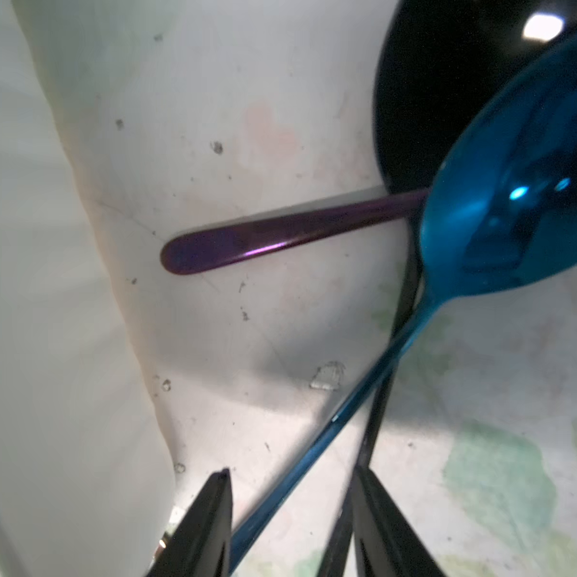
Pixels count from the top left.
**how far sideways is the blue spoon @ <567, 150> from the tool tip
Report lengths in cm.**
5.3 cm to the right

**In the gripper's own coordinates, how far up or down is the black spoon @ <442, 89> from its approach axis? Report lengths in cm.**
9.4 cm up

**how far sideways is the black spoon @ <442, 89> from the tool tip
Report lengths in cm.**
3.8 cm to the right

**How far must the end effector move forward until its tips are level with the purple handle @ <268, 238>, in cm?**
3.0 cm

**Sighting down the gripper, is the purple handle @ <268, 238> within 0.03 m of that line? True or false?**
False

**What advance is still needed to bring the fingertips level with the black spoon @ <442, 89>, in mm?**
27 mm

